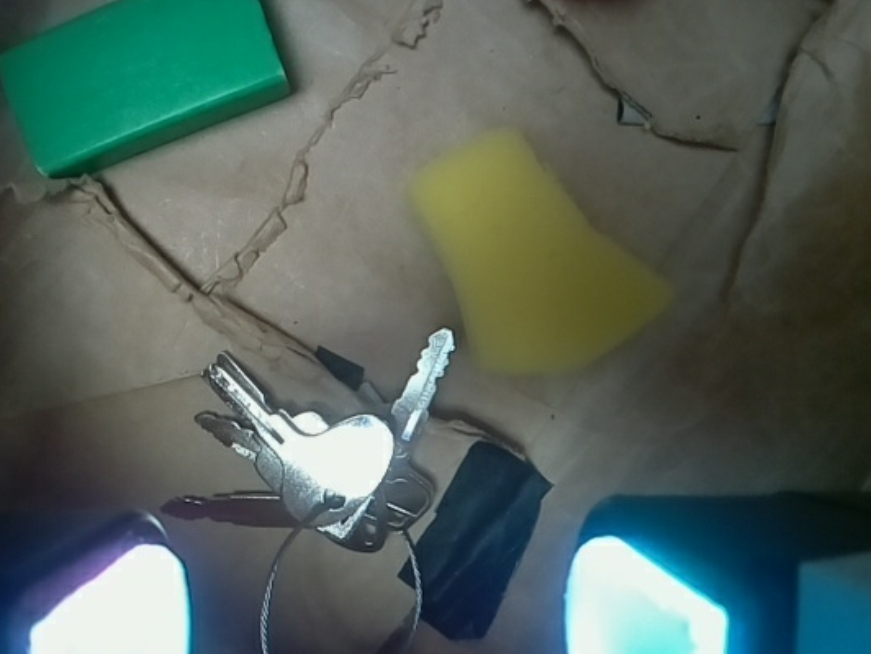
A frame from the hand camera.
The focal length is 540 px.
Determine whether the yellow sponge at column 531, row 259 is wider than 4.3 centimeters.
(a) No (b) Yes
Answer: (a)
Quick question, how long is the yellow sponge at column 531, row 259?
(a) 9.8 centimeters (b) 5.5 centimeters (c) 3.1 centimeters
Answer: (b)
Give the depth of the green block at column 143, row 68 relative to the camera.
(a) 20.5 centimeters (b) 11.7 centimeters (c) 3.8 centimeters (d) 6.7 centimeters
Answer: (b)
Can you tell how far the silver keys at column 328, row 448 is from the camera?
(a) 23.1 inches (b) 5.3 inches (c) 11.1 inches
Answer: (b)
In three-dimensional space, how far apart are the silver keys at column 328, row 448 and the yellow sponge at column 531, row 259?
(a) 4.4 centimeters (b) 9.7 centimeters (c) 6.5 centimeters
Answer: (c)
